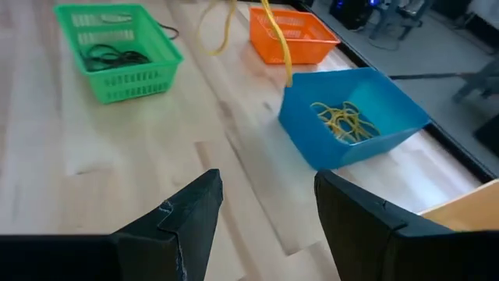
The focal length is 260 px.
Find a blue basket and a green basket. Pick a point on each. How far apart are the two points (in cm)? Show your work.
Blue basket: at (361, 86), depth ≈ 42.4 cm
Green basket: at (118, 26), depth ≈ 37.7 cm
Gap in the image plane ≈ 39.1 cm
Depth gap = 42.4 - 37.7 = 4.7 cm
Distance = sqrt(gap in the image plane^2 + depth gap^2) = sqrt(39.1^2 + 4.7^2) = 39.4 cm
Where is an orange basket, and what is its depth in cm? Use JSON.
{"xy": [320, 41], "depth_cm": 45.0}
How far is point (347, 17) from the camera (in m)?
3.127
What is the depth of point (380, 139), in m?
0.301
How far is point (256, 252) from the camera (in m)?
0.239
